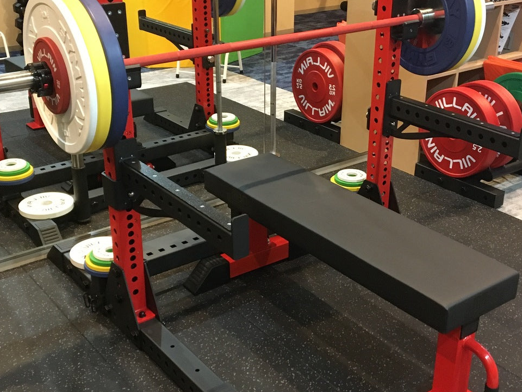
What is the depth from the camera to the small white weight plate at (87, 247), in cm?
246.1
